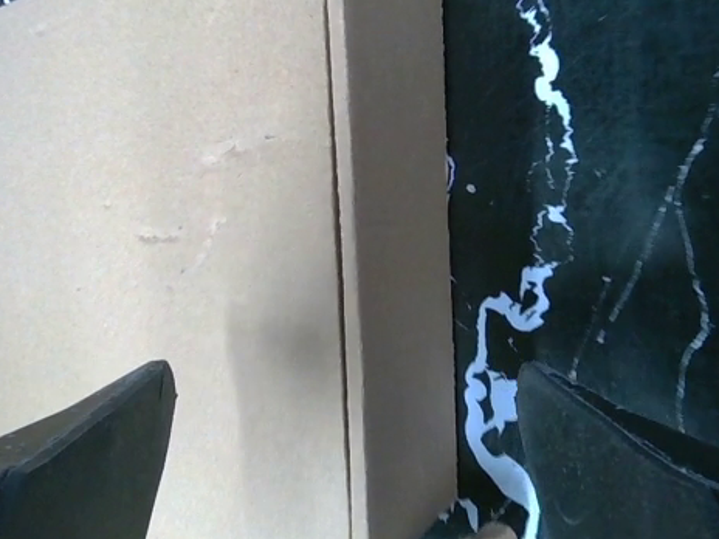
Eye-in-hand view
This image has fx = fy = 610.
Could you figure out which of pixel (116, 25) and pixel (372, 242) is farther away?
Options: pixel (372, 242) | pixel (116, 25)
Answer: pixel (116, 25)
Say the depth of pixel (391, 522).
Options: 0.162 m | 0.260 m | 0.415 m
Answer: 0.162 m
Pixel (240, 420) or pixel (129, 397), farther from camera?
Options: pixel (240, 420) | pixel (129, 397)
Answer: pixel (240, 420)
